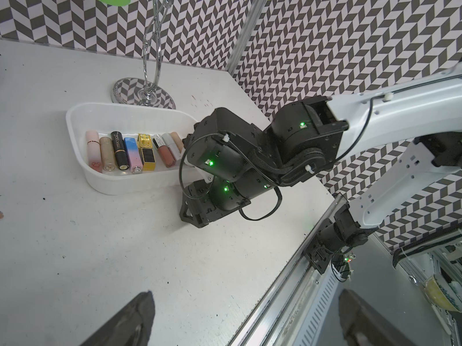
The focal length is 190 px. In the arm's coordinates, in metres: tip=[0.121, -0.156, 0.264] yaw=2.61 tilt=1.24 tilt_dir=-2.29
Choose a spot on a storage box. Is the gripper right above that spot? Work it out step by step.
Storage box: pixel (122, 182)
Where the gripper would land: (147, 342)
Error right in the picture: about -0.105 m
Error up in the picture: about 0.194 m
Picture right, in the arm's axes = (cos(yaw), sin(yaw)) = (cos(2.61), sin(2.61)) = (-0.862, 0.507)
Picture up, in the arm's axes = (-sin(yaw), cos(yaw)) = (-0.507, -0.862)
Move = error right * picture right + error up * picture up = -0.105 * (-0.862, 0.507) + 0.194 * (-0.507, -0.862) = (-0.008, -0.220) m
Target = tip + move = (0.121, -0.156) + (-0.008, -0.220) = (0.113, -0.376) m
Length of the move = sqrt((-0.008)^2 + (-0.220)^2) = 0.220 m
Lined up (within 0.02 m)? 0.220 >= 0.02, so no
